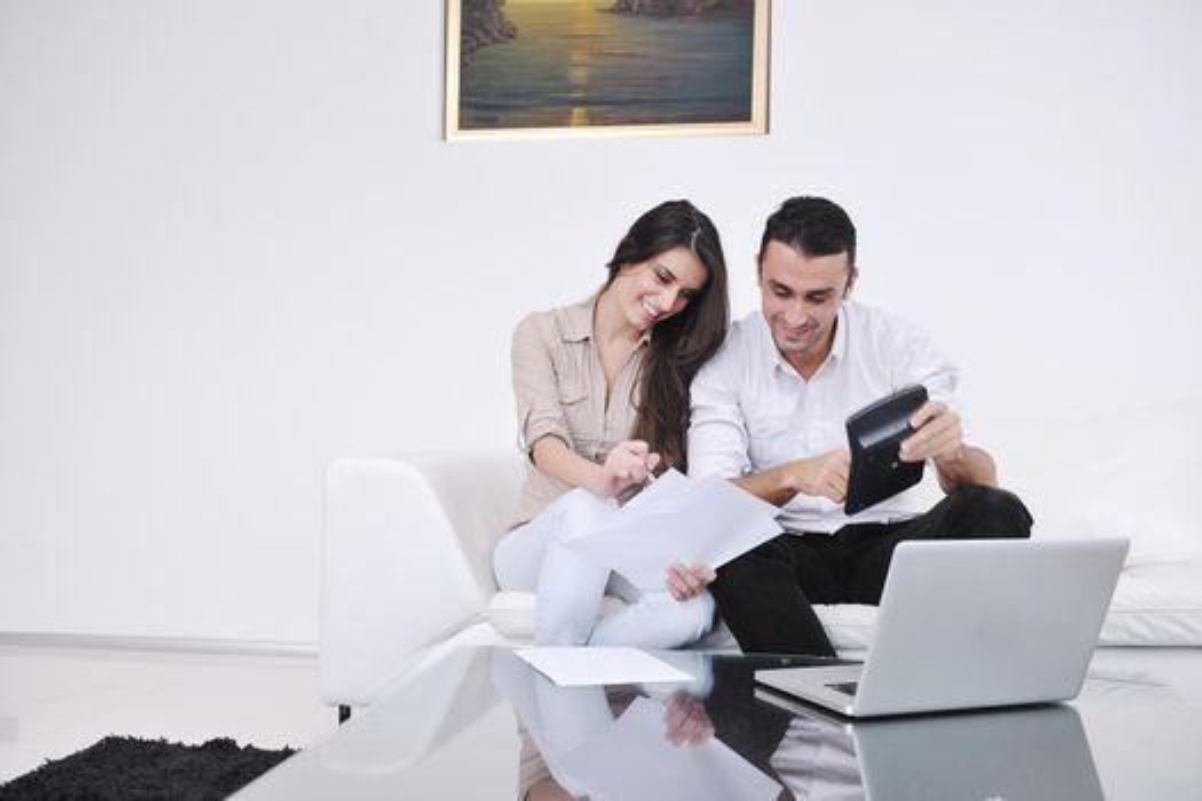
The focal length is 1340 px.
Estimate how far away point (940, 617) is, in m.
1.304
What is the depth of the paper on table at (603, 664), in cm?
156.9
